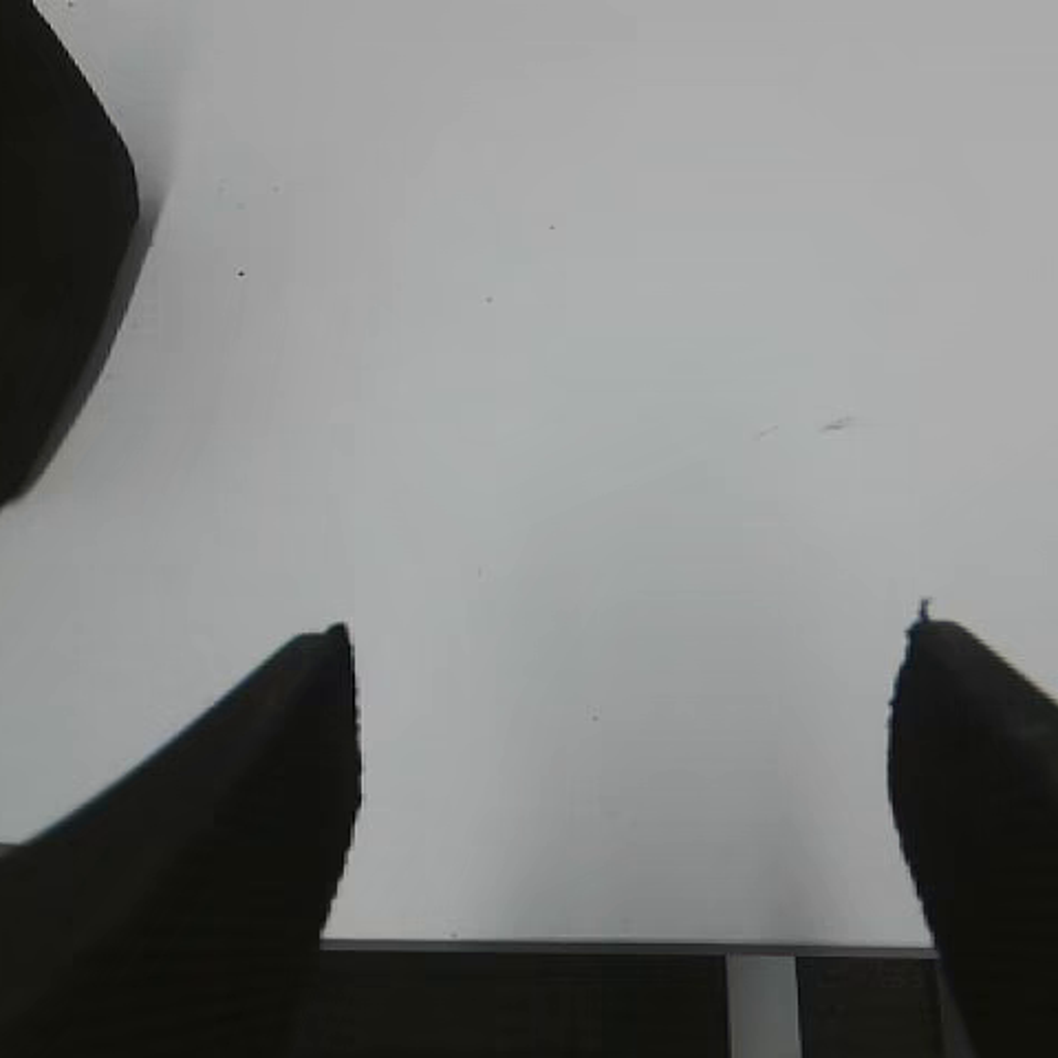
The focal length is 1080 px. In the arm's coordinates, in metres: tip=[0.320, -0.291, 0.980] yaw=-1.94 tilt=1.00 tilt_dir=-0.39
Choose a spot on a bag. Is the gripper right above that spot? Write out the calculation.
Bag: at (9, 265)
Spot straight below the gripper: (593, 1000)
Gap right in the picture ≈ -0.192 m
Gap up in the picture ≈ 0.213 m
Picture right, in the arm's axes = (cos(yaw), sin(yaw)) = (cos(-1.94), sin(-1.94)) = (-0.361, -0.933)
Picture up, in the arm's axes = (-sin(yaw), cos(yaw)) = (0.933, -0.361)
Move = gap right · picture right + gap up · picture up = -0.192 · (-0.361, -0.933) + 0.213 · (0.933, -0.361) = (0.268, 0.102) m
Goal = tip + move = (0.320, -0.291) + (0.268, 0.102) = (0.588, -0.189) m
Distance to move = √(0.268² + 0.102²) = 0.287 m
Lined up (within 0.02 m)? 0.287 ≥ 0.02, so no
